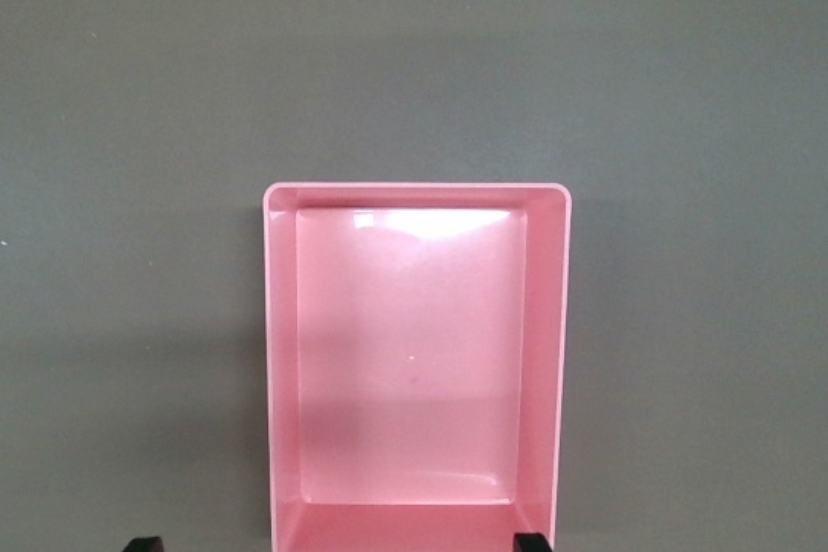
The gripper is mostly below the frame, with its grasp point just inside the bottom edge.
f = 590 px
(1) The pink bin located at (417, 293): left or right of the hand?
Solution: right
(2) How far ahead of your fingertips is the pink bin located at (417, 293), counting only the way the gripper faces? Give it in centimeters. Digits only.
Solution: 41.2
